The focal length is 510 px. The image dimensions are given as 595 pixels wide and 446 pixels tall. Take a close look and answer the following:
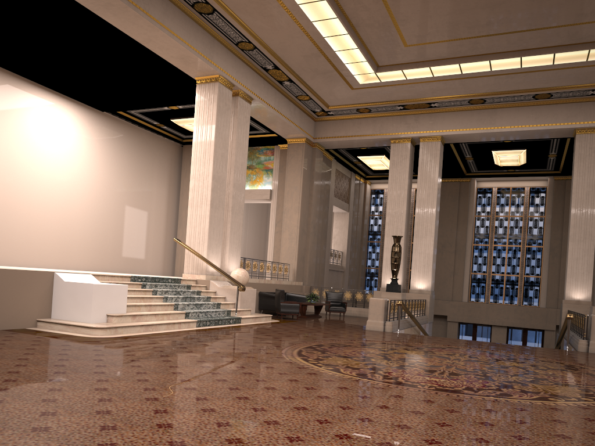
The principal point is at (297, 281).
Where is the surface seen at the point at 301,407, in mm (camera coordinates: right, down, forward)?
(37, 1075, 4357)

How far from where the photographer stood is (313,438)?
11.6 ft

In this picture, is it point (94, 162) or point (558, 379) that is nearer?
point (558, 379)

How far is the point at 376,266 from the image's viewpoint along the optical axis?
2573 centimetres

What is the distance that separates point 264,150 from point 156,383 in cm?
1649

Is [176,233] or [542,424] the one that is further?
[176,233]

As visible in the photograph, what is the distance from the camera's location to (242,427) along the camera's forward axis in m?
3.68

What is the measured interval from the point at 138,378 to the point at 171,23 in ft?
30.7

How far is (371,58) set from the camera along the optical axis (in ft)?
46.8

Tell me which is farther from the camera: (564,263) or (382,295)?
(564,263)

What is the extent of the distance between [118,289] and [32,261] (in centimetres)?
768

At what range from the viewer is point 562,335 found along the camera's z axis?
508 inches

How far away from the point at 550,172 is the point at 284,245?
12118mm

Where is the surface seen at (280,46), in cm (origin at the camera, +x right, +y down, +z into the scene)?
(-46, -627, 1365)

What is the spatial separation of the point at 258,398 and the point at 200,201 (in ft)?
32.0

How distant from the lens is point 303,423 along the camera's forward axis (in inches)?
153

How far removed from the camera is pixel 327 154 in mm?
20591

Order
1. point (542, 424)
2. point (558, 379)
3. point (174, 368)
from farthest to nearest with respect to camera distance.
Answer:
point (558, 379) > point (174, 368) > point (542, 424)

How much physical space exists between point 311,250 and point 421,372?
1293cm

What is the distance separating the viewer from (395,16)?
1199 centimetres

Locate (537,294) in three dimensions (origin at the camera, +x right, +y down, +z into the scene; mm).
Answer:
(10631, 576, 22706)

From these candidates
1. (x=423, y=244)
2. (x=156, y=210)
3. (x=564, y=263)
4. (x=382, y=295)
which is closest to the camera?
(x=382, y=295)

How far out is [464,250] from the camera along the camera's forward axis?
23.4 metres
